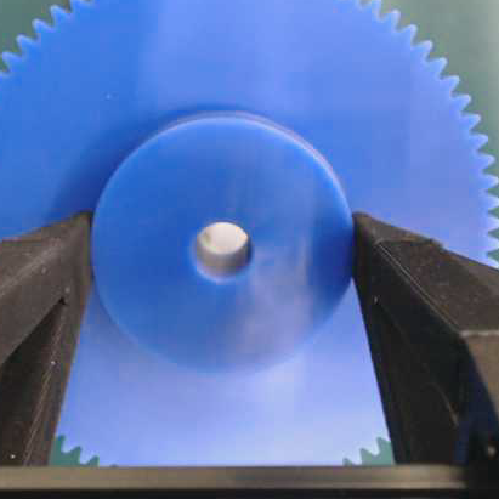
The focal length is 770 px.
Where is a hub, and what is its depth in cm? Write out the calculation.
Location: (232, 282)
Endpoints: (92, 242), (351, 242)
Span in pixels = 351 - 92 = 259 px
Actual span ~ 5.2 cm
Depth = focal length * actual span / span in pixels = 770 * 5.2 / 259 = 15.5 cm
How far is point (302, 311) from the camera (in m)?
0.158
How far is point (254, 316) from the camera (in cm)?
15.9
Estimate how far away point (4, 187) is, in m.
0.165
